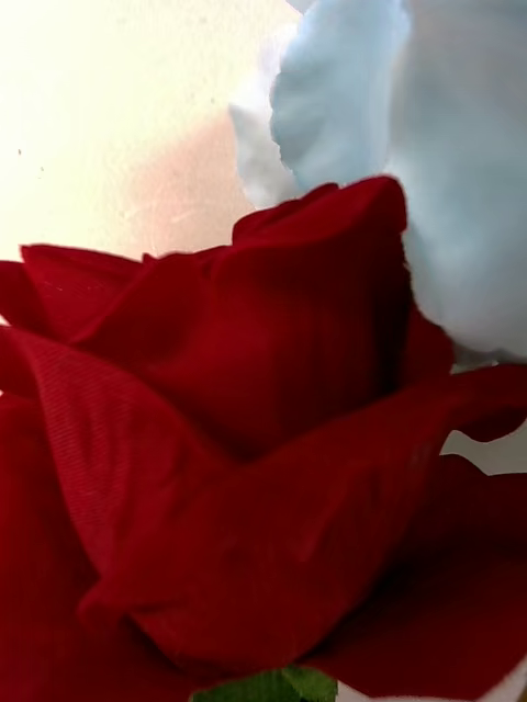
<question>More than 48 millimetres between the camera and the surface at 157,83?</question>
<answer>yes</answer>
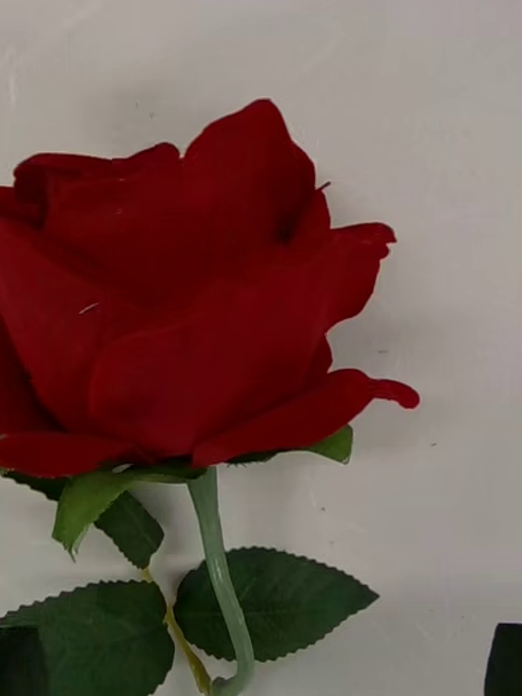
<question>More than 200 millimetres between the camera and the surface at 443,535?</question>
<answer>no</answer>
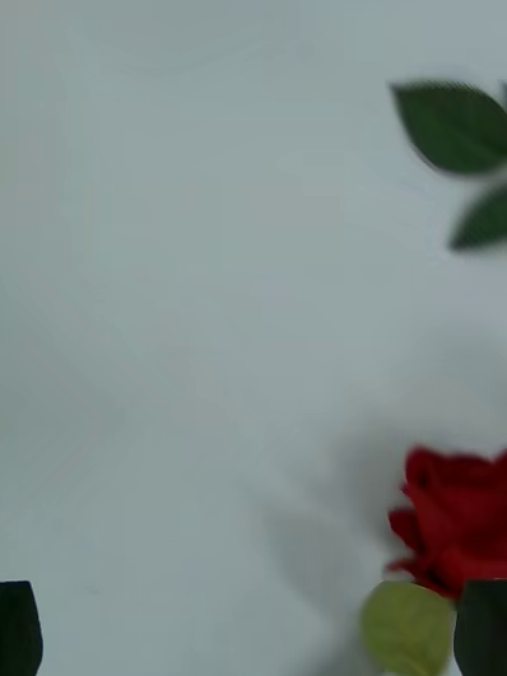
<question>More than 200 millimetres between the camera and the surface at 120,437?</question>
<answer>yes</answer>
